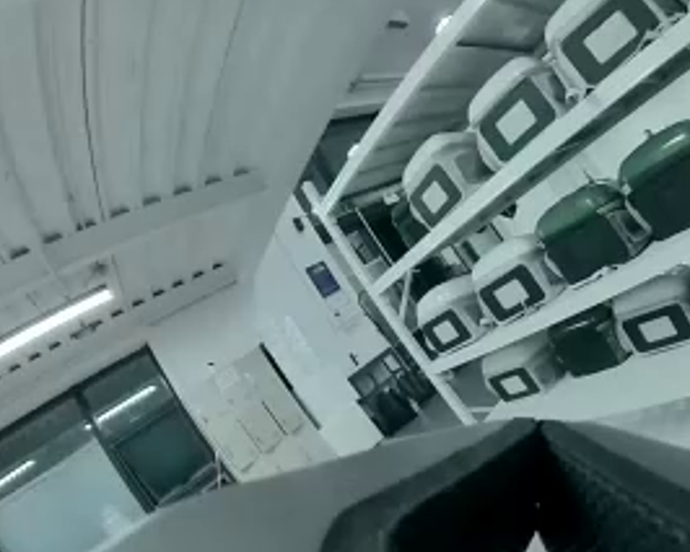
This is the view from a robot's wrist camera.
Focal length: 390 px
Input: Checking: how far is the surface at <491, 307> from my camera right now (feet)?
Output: 4.3 ft.
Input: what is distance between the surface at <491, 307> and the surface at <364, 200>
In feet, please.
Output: 18.2 ft.
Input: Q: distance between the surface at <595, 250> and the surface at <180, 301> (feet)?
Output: 14.8 ft.
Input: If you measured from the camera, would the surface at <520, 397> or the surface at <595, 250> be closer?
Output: The surface at <595, 250>.
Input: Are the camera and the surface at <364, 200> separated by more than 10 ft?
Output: Yes.
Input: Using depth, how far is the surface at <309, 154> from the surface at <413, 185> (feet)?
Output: 7.2 ft.
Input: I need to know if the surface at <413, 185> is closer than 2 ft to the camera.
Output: No.
